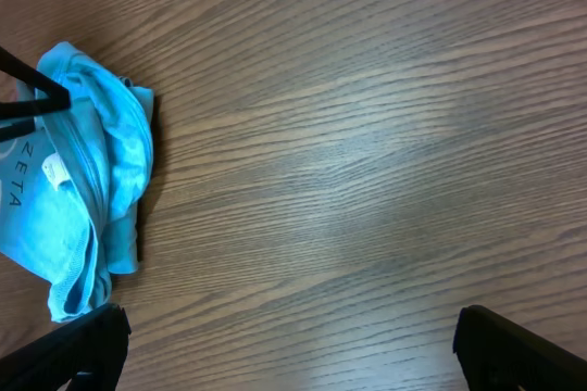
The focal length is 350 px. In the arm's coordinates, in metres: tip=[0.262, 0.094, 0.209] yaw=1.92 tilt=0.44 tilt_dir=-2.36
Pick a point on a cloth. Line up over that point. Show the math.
Cloth: at (66, 179)
Going straight down, the gripper lands at: (341, 226)
Error right in the image ≈ -0.226 m
Error up in the image ≈ 0.039 m
Image right, in the arm's axes = (cos(yaw), sin(yaw)) = (cos(1.92), sin(1.92)) = (-0.342, 0.940)
Image up, in the arm's axes = (-sin(yaw), cos(yaw)) = (-0.940, -0.342)
Move = error right * image right + error up * image up = -0.226 * (-0.342, 0.940) + 0.039 * (-0.940, -0.342) = (0.041, -0.226) m
New position = tip + move = (0.262, 0.094) + (0.041, -0.226) = (0.303, -0.132) m
Length of the move = sqrt(0.041^2 + (-0.226)^2) = 0.230 m
Lined up already (within 0.02 m)? 0.230 >= 0.02, so no
